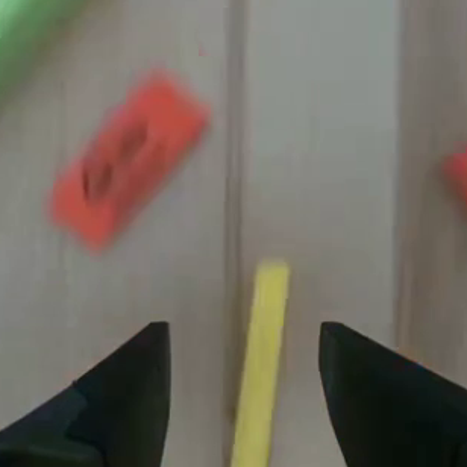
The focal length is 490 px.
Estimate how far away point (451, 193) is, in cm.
13.3
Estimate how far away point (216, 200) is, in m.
0.137
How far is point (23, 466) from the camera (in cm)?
4.0
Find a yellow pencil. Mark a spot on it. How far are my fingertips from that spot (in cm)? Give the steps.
Where the fingertips would meet: pixel (248, 346), depth ≈ 11.0 cm
Yellow pencil: pixel (264, 340), depth ≈ 13.4 cm
Forward = object depth - fingertip depth = 13.4 - 11.0 = 2.4 cm
Right of the fingertips ≈ 0.7 cm
Down from the fingertips ≈ 0.3 cm
Straight-line distance = sqrt(forward^2 + right^2 + down^2) = sqrt(2.4^2 + 0.7^2 + 0.3^2) = 2.5 cm
